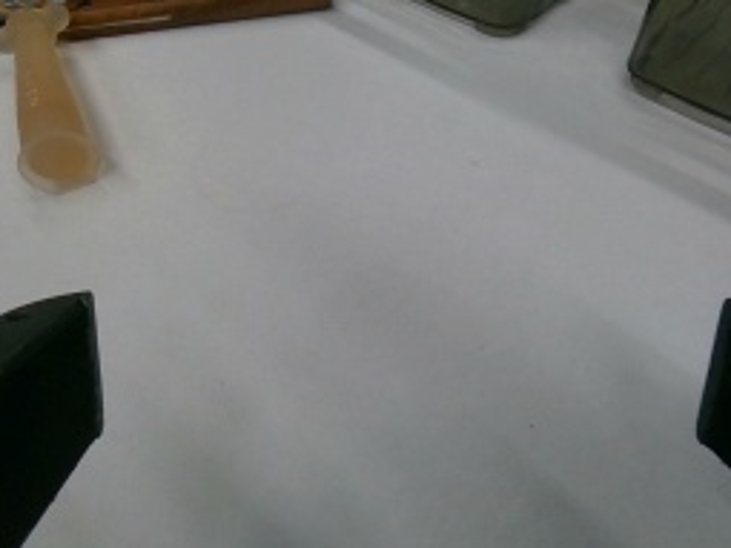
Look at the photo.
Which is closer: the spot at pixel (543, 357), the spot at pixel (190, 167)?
the spot at pixel (543, 357)

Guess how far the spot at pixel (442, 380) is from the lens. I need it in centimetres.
13.6 centimetres

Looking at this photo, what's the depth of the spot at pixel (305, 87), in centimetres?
19.9 centimetres

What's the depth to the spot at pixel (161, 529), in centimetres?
11.8 centimetres

